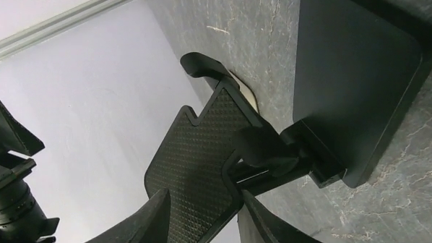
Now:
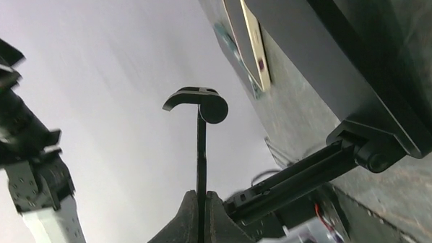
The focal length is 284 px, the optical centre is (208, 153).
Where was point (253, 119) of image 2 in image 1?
hidden
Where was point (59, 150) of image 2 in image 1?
[53, 239]
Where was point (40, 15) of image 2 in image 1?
[51, 105]
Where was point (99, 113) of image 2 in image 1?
[95, 197]
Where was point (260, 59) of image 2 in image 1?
hidden
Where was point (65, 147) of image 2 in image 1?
[55, 232]
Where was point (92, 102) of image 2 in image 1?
[89, 186]
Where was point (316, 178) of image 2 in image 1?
moved
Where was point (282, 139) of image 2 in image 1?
hidden
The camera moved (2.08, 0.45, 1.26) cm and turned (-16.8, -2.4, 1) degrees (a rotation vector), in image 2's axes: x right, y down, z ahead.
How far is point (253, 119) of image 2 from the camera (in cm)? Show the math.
Match in image 1: hidden, so can't triangulate
Depth by eye ≈ 72.7 cm
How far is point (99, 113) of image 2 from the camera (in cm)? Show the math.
Match in image 1: (95, 197)
Lens distortion: small
Without the rotation = (95, 197) rotated by (16.8, 2.4, -1) degrees = (109, 115)
Parallax in x = 109 - 99 = 10 px
Pixels from centre = 109 - 208 = -99 px
Depth = (focal length × move right - pixels from centre × move ahead) / parallax = (284 × 2.08 - (-99) × 1.26) / 10 = (590.72 - (-124.74)) / 10 = 715.46 / 10 = 71.5 cm
